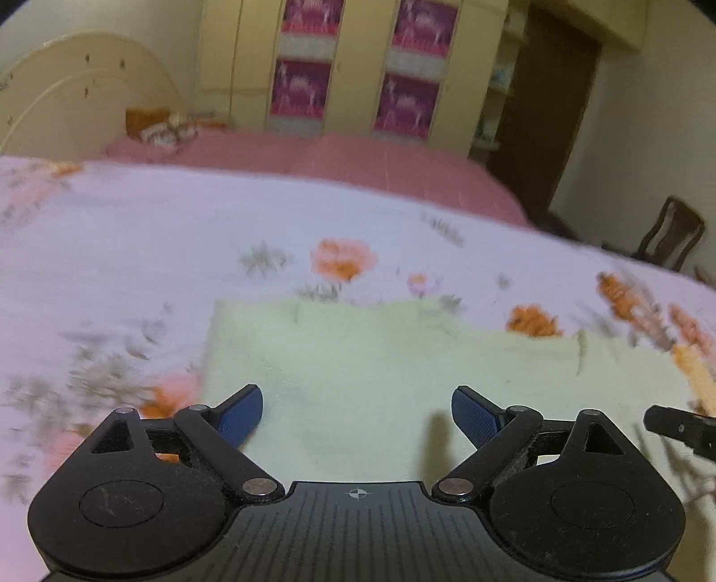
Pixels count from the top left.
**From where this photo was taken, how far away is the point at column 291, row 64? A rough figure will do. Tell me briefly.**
The point at column 291, row 64 lies at roughly 178 centimeters from the camera.

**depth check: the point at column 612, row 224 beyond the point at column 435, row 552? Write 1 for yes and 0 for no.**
1

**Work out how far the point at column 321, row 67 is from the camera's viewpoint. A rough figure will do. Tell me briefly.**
The z-distance from the camera to the point at column 321, row 67 is 181 centimeters.

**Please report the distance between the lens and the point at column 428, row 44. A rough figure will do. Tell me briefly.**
The point at column 428, row 44 sits 168 centimeters from the camera.

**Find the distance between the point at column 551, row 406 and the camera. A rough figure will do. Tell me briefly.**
The distance from the camera to the point at column 551, row 406 is 18 centimeters.

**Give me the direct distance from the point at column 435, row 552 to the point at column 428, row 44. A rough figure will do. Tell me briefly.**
The point at column 435, row 552 and the point at column 428, row 44 are 249 centimeters apart.

